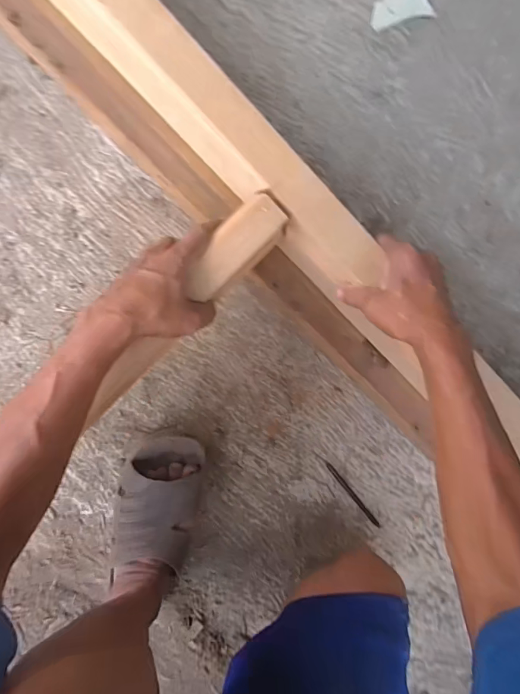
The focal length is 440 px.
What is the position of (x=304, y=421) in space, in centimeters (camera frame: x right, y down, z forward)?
(6.7, 11.1, 65.9)

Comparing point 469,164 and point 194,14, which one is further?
point 469,164

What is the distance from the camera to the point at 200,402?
634 millimetres

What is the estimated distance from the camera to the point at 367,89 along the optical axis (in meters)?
0.629

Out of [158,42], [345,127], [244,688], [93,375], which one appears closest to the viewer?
[93,375]

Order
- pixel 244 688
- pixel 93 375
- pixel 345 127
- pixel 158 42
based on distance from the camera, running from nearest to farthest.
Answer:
1. pixel 93 375
2. pixel 158 42
3. pixel 244 688
4. pixel 345 127

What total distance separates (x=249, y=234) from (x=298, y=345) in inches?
9.16

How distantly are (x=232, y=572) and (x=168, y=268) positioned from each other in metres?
0.492

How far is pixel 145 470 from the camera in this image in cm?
61.1

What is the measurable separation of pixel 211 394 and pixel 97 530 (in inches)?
10.20

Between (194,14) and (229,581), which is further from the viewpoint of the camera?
(229,581)

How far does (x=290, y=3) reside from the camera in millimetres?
589

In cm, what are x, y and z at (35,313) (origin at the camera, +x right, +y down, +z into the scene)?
(-29.4, -4.3, 58.2)

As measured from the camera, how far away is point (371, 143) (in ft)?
2.108

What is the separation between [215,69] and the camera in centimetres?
42.8

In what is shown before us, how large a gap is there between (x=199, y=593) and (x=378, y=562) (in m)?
0.273

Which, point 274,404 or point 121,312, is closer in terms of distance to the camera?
point 121,312

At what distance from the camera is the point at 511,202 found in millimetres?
675

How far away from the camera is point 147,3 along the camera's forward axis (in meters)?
0.412

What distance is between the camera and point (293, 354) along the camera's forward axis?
645 mm

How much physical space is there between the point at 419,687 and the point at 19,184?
3.216ft

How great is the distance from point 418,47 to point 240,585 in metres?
0.832

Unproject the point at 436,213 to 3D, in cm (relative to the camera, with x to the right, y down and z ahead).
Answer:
(26.5, -20.0, 66.6)
